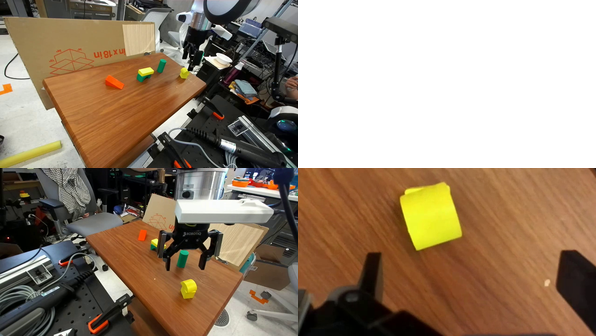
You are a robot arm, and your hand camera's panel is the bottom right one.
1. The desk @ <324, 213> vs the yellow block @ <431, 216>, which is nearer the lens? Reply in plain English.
Looks like the yellow block.
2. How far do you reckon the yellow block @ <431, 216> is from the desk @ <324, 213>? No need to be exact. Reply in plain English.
Approximately 9 cm.
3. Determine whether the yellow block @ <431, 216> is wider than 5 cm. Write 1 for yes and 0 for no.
0
